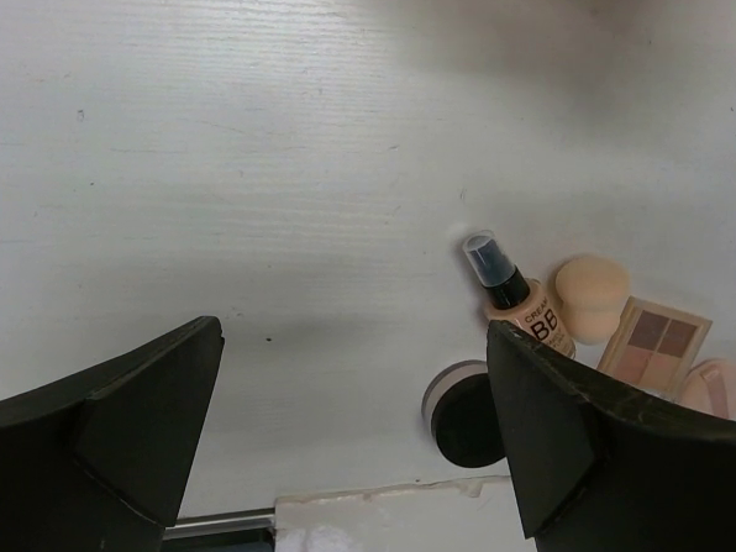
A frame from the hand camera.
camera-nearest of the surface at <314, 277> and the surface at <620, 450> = surface at <620, 450>
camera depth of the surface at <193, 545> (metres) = 0.30
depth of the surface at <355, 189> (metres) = 0.26
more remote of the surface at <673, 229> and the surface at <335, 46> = surface at <673, 229>
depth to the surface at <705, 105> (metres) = 0.30
